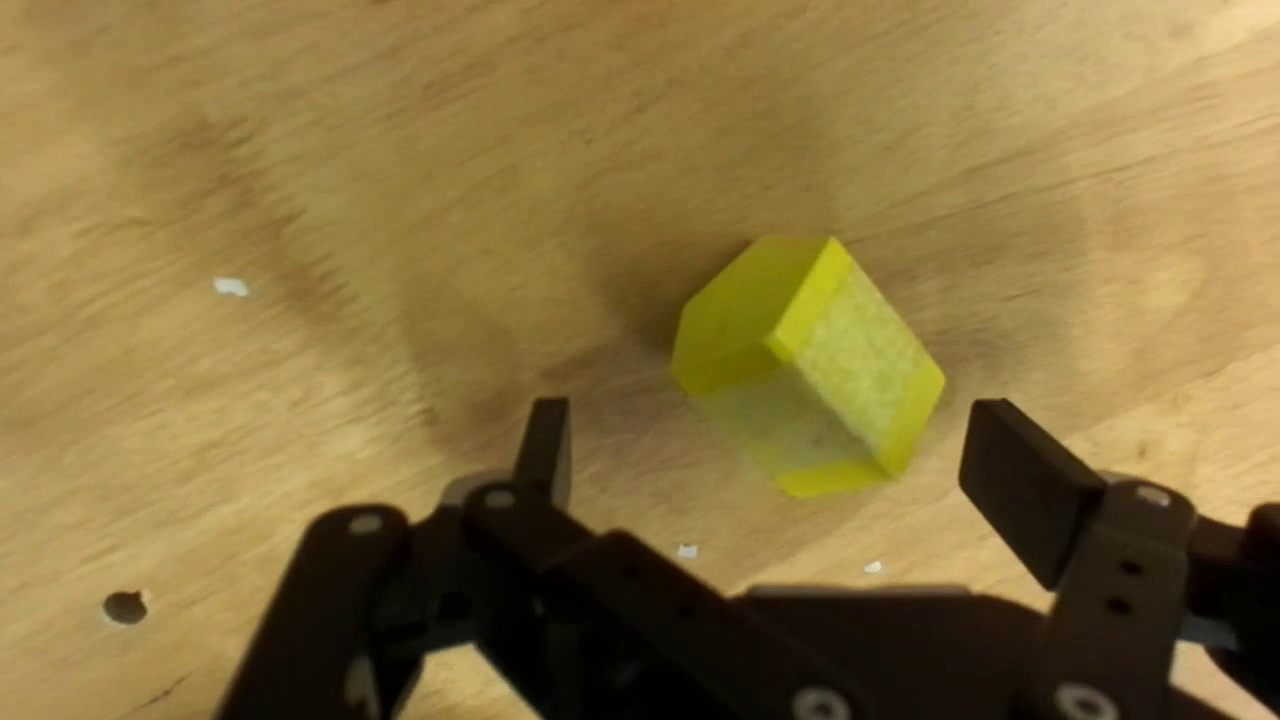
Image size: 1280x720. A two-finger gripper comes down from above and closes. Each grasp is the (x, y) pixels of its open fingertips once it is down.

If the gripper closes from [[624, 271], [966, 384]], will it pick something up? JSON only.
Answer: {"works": true}

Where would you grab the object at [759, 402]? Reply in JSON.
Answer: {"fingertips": [[679, 445], [905, 250]]}

